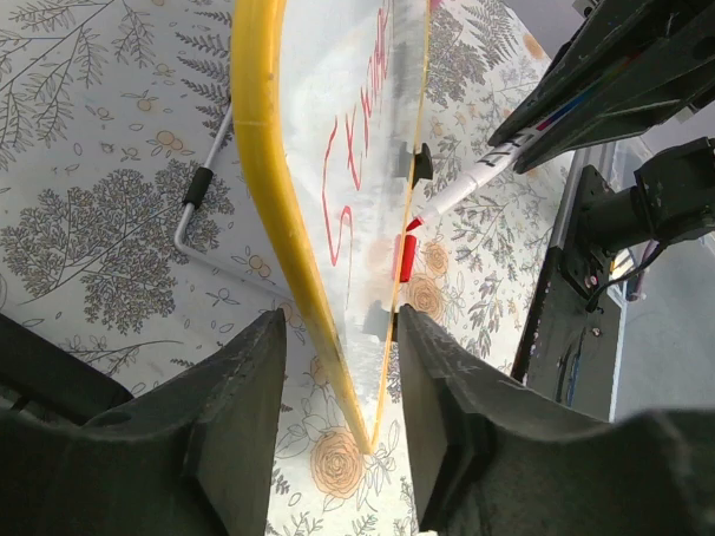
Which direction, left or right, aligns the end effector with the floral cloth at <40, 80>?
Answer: left
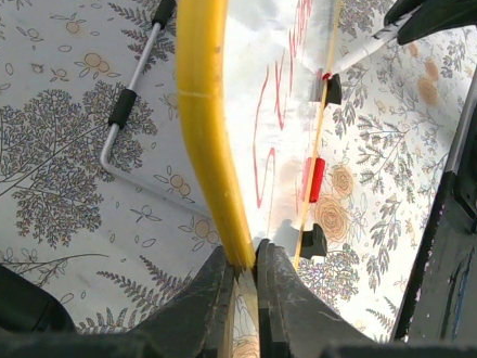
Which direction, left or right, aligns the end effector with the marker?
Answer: right
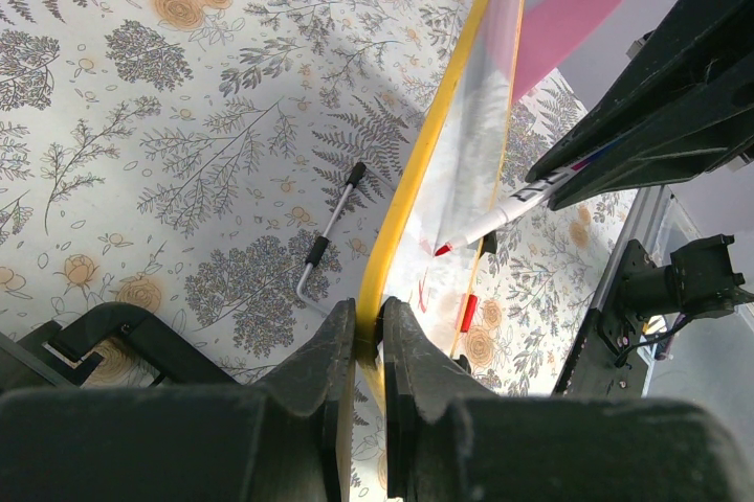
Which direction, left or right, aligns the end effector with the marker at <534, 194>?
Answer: right
